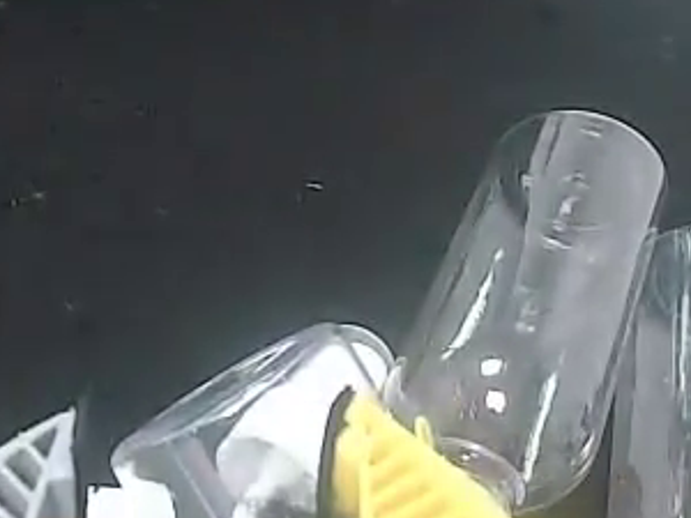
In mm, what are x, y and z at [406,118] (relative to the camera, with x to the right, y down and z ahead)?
(16, -39, 294)

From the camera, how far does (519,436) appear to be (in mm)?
199

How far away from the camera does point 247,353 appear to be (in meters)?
0.23

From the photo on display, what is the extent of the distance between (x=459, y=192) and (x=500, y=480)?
0.359 feet

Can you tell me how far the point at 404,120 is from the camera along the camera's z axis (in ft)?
0.96

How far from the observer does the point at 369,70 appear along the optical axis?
30.0 centimetres

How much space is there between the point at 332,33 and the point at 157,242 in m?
0.10

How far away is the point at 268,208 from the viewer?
25.4 cm

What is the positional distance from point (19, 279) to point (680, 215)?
0.632ft

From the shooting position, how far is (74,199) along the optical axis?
232mm

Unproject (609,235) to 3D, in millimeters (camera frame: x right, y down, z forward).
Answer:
(59, -5, 247)

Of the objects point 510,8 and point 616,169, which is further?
point 510,8

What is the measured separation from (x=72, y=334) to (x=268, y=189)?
67mm

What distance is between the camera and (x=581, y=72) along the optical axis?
0.34 metres

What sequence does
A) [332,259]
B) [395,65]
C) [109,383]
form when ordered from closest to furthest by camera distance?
[109,383], [332,259], [395,65]

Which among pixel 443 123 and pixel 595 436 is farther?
pixel 443 123

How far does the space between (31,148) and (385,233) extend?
0.293 feet

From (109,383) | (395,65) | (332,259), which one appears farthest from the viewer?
(395,65)

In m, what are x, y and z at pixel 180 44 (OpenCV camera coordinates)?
(-0.043, -0.057, 0.275)

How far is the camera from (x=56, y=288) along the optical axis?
21.7 cm

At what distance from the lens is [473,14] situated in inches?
13.15

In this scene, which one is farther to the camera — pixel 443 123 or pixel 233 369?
pixel 443 123
